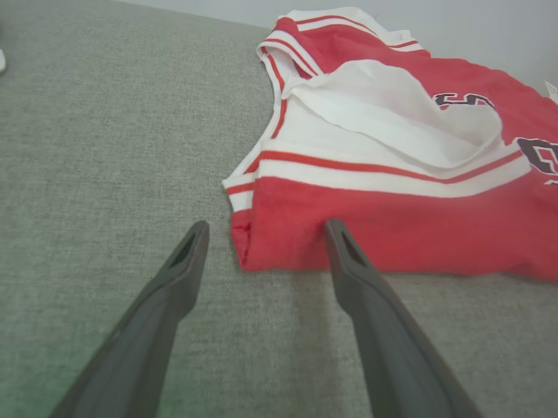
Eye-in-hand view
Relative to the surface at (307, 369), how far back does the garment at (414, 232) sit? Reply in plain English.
By about 0.031 metres.
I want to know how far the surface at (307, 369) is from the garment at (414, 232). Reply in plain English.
I'd say 0.074 metres.
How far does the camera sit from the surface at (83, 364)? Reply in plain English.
Around 0.079 metres.
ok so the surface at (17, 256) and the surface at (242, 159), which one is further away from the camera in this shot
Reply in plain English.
The surface at (242, 159) is further away.
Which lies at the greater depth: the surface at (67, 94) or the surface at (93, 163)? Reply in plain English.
My answer is the surface at (67, 94).
